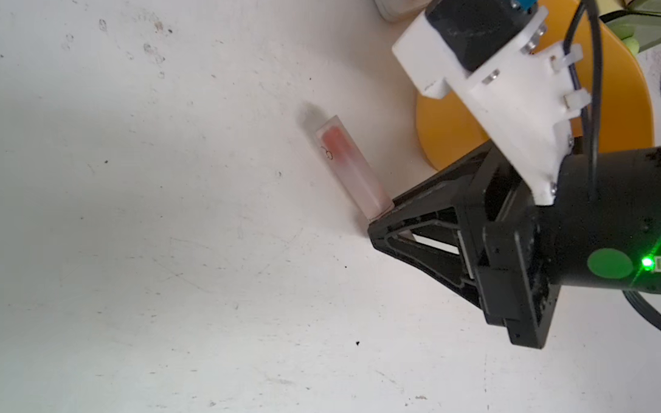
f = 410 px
### Can you tell if point 28,106 is closer to the camera than point 291,309? Answer yes or no.
yes

### Estimate the true distance between point 369,117 and point 313,214. Roughly is fine.
82 millimeters

### I'd like the distance from the camera to point 147,232. Roughly is fine.
203 millimeters

### distance point 28,106 and point 349,279
Roughly is fine.
187 millimeters

### What is the distance between point 240,300 and point 291,309, measured point to point? Roughly is fine.
31 millimeters

### What is the distance between the camera and point 313,214? Roughly is fine.
254 millimeters

### distance from camera to point 349,279? Roughly is fine.
260 millimeters

